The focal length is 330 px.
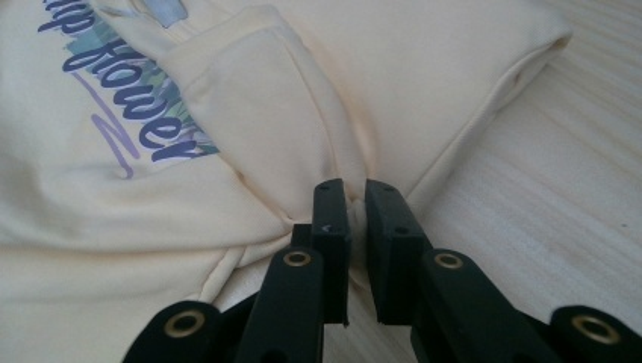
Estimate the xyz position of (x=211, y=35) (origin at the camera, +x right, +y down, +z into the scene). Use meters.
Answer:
(-0.050, -0.067, 0.150)

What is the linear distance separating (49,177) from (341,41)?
5.44 inches

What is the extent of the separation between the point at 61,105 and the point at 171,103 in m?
0.063

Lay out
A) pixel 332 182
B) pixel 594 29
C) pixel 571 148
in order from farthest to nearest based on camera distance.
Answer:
pixel 594 29 > pixel 571 148 > pixel 332 182

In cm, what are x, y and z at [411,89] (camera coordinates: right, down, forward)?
(3.4, -3.4, 12.3)

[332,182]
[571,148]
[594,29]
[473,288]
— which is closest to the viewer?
[473,288]

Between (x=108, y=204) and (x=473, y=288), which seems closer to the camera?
(x=473, y=288)

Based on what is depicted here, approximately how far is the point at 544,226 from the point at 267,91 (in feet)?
0.360

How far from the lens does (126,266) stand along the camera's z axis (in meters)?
0.106

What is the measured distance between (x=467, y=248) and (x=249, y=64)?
0.106 meters

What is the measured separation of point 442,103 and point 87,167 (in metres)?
0.147

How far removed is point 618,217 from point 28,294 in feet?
0.642

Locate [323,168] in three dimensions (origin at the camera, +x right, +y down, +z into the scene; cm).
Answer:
(0.1, -0.4, 11.1)

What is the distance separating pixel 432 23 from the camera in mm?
140

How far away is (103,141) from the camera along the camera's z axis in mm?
148

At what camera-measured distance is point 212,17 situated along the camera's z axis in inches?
6.81

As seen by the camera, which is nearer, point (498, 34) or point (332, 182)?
point (332, 182)

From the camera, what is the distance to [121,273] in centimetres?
10.5

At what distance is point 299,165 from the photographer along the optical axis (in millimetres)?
114

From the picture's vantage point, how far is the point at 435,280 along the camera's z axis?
6.3cm

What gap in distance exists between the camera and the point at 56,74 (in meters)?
0.175

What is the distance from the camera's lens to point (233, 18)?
155 mm
